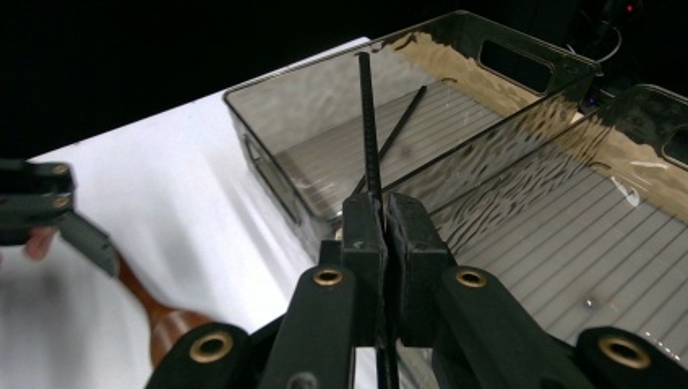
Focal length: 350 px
Query: Estimate depth: the ribbed smoky-plastic bin at pixel (325, 114). I need it in inches. Round it. Leave out the unit.
Result: 13
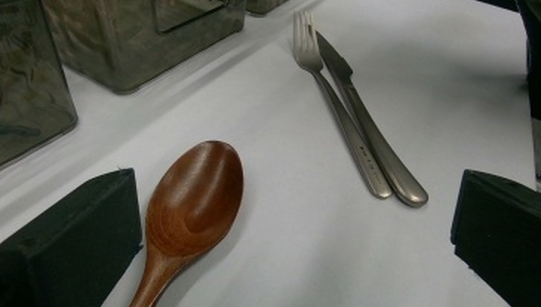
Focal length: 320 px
Query: Estimate depth: point (58, 128). I need it in inches. Round it. Leave out the unit.
Result: 7
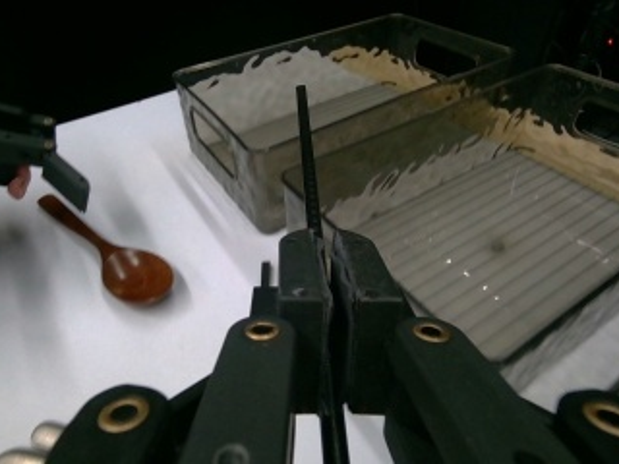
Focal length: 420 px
Query: Estimate depth: the wooden spoon at pixel (124, 267). I need it in inches. Round it. Leave out the unit.
Result: 11
